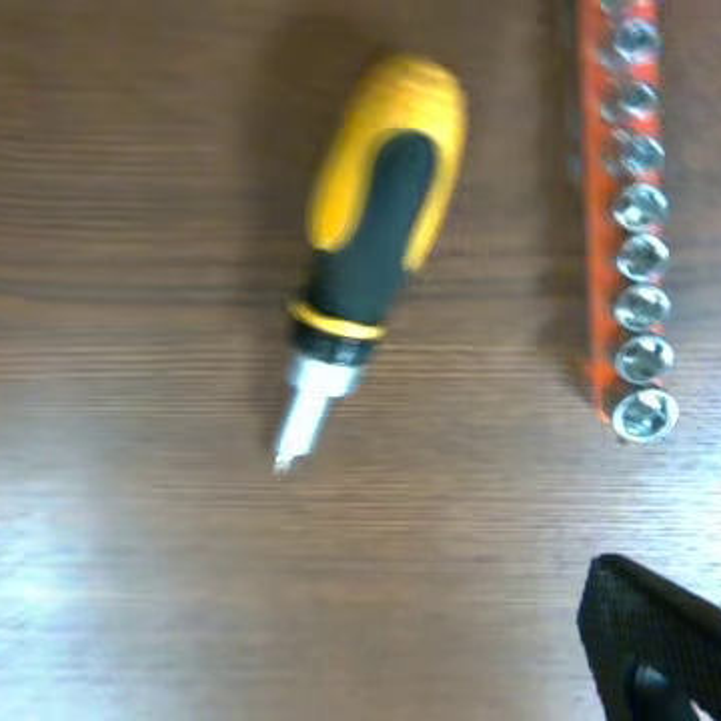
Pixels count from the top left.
<question>Which side of the yellow-and-black screwdriver at (373, 211), left or right, should a spoon go if it must sit between the yellow-and-black screwdriver at (373, 211) and the orange socket rail at (623, 203) in the picture?
1. left
2. right</question>
<answer>2</answer>
<question>Suppose the robot is aiming for the orange socket rail at (623, 203) but is positioned above the yellow-and-black screwdriver at (373, 211) by mistake. To fix this, should it move right or left?
1. left
2. right</question>
<answer>2</answer>
